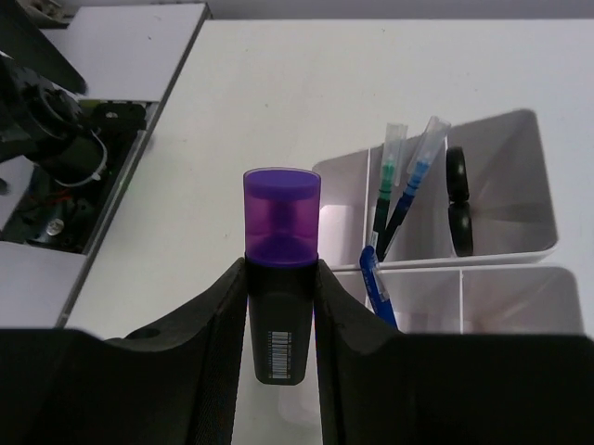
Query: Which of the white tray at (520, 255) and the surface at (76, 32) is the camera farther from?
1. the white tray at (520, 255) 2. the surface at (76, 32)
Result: 2. the surface at (76, 32)
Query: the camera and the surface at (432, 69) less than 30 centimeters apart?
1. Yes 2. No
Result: 2. No
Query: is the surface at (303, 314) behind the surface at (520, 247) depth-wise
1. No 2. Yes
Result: 1. No
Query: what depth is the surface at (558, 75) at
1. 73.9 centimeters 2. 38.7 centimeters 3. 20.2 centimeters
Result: 2. 38.7 centimeters
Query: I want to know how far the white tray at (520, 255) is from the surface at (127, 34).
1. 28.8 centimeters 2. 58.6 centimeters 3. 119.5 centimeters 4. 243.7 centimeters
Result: 2. 58.6 centimeters
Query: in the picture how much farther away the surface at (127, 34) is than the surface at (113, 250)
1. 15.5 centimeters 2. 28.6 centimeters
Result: 1. 15.5 centimeters
